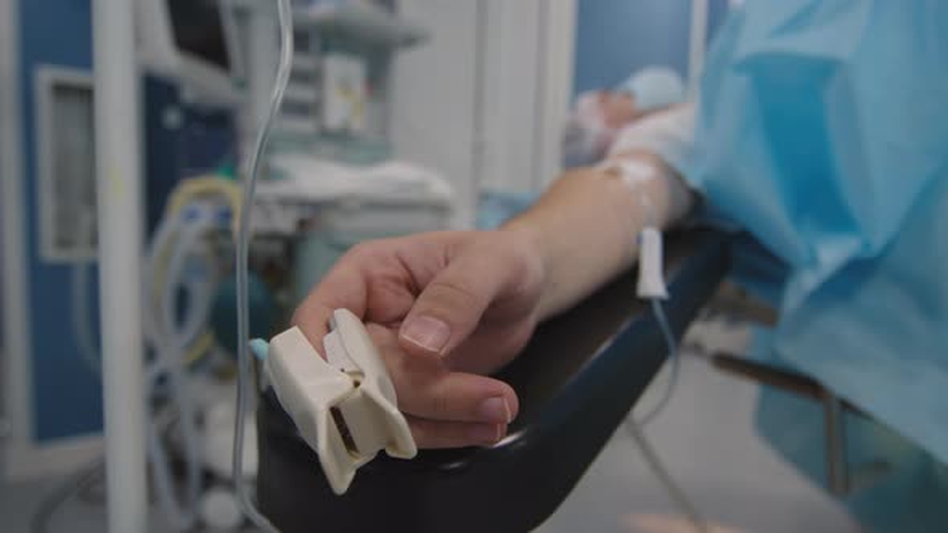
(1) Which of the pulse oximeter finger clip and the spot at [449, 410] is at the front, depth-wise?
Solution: pulse oximeter finger clip
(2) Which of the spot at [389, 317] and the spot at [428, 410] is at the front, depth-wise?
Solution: spot at [428, 410]
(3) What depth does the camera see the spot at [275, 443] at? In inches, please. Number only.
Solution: 13.6
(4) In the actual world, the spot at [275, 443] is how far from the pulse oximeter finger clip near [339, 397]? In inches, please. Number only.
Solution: 3.8
